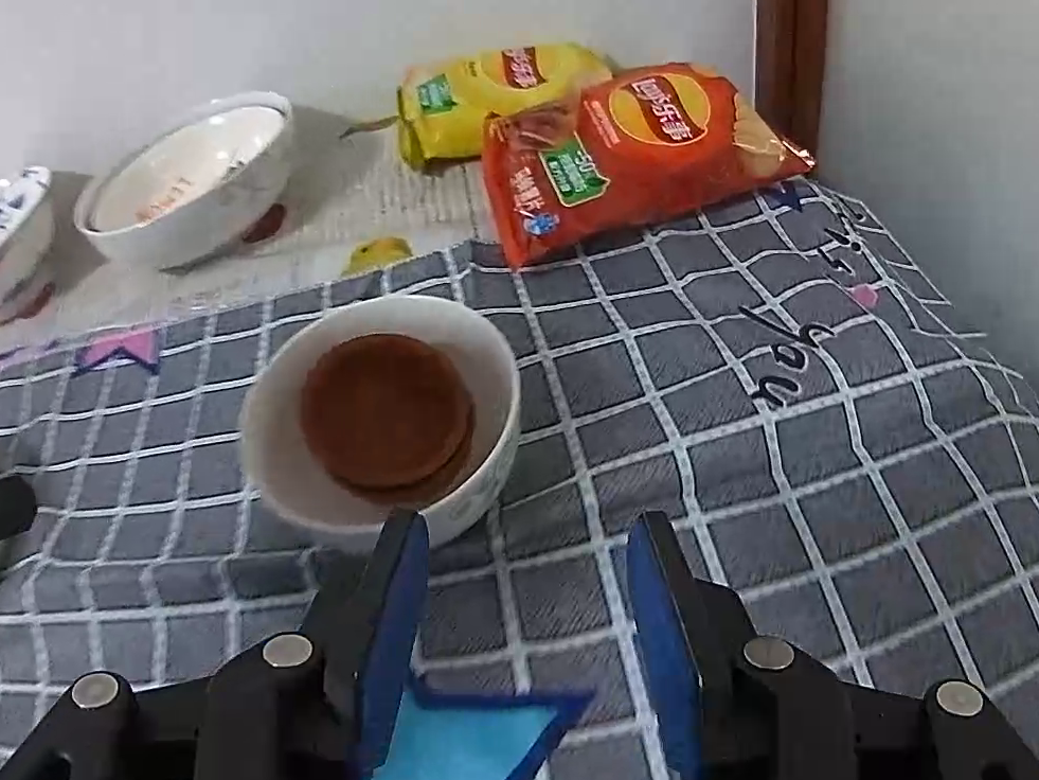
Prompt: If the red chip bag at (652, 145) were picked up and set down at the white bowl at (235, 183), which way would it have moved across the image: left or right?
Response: left

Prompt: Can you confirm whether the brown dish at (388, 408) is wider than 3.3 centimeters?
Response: Yes

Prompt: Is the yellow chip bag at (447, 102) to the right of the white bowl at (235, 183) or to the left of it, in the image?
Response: right

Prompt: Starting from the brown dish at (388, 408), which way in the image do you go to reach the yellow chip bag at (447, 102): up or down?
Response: up

